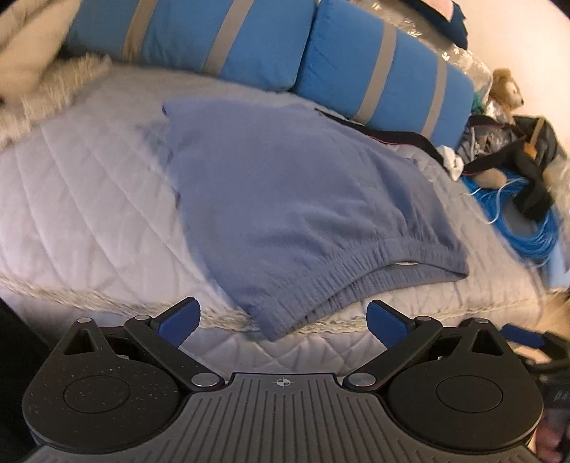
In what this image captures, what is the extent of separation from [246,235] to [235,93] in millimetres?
402

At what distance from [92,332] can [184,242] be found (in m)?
0.135

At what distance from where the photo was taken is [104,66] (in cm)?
36.3

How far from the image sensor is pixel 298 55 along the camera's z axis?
0.522 meters

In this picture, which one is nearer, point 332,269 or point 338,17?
point 332,269

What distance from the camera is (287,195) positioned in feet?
0.831

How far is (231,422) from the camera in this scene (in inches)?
1.82

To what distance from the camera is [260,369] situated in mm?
203

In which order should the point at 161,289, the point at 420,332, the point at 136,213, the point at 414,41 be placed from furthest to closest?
the point at 414,41, the point at 136,213, the point at 161,289, the point at 420,332

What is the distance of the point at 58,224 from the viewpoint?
0.167 metres

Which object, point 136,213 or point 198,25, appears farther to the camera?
point 198,25

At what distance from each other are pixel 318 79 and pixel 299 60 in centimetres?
6.7

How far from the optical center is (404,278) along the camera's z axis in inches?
10.62

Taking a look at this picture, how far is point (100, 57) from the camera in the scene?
36.9cm

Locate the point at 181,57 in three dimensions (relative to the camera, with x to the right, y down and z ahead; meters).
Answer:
(-0.220, -0.403, 0.449)

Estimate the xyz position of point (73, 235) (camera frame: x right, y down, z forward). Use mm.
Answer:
(-171, -5, 169)

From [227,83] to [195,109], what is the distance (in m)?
0.319

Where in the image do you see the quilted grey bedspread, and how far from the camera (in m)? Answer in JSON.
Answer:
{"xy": [86, 199], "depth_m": 0.190}
